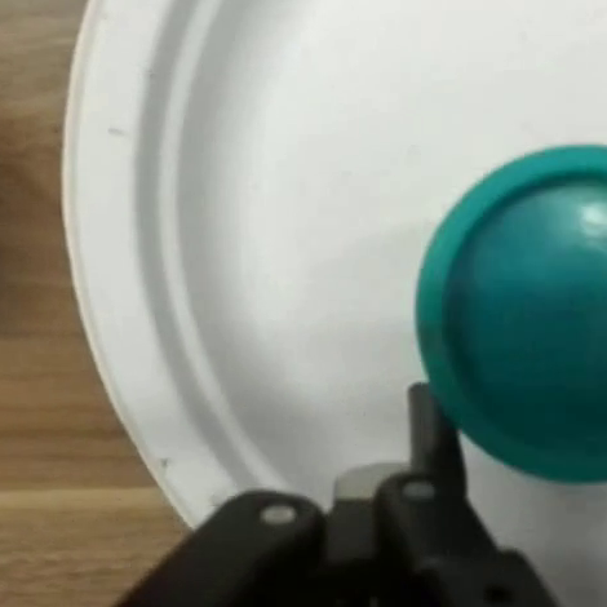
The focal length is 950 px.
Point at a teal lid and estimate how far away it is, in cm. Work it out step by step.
Location: (583, 301)
Edges: (583, 146), (583, 481)
Size in the image = 481 − 146 = 335 px
Actual size ≈ 5.0 cm
Distance = focal length × actual size ÷ size in the image = 950 × 5.0 ÷ 335 = 14.2 cm
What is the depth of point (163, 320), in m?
0.191
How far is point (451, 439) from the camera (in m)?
0.144
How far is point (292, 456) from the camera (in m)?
0.204
